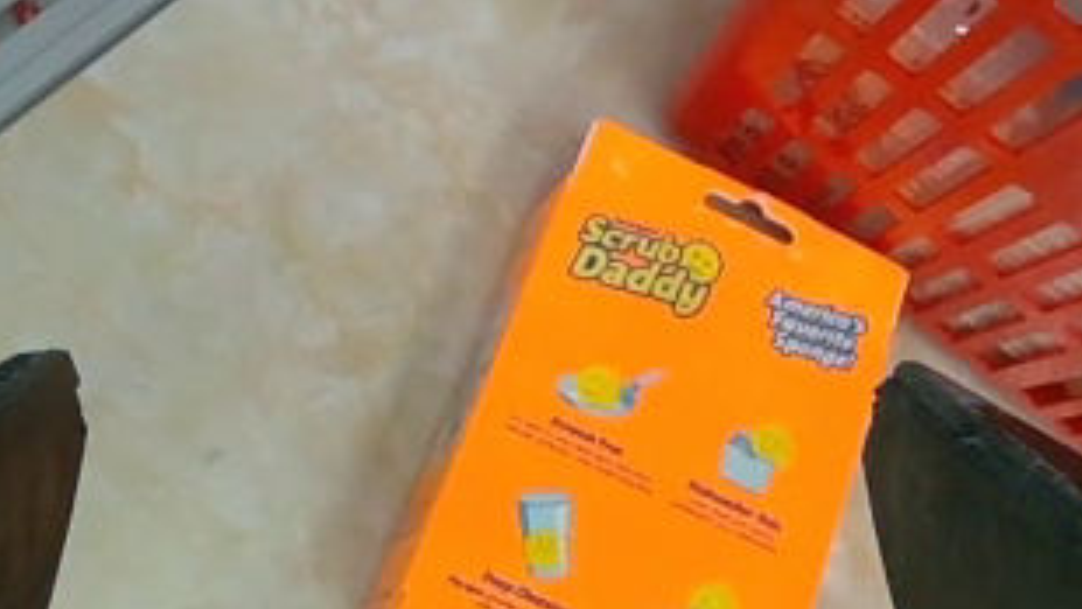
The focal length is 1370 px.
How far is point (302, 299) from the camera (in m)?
0.39
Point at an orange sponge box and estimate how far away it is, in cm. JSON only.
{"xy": [635, 484], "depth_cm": 35.1}
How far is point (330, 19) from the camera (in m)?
0.42
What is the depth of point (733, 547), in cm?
35.2
